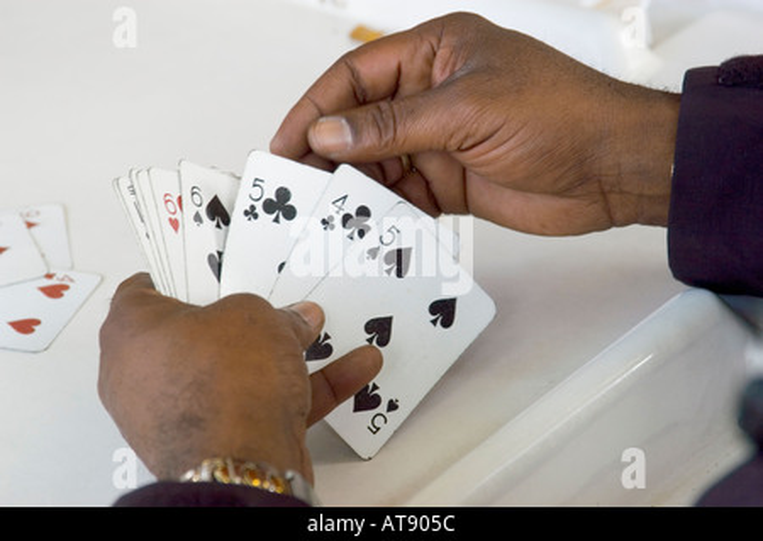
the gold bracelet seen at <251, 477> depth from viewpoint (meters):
0.64
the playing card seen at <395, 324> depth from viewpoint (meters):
0.78
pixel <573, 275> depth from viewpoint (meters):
0.86
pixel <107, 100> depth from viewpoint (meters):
1.02
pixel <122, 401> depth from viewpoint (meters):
0.69
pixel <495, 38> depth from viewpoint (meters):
0.82
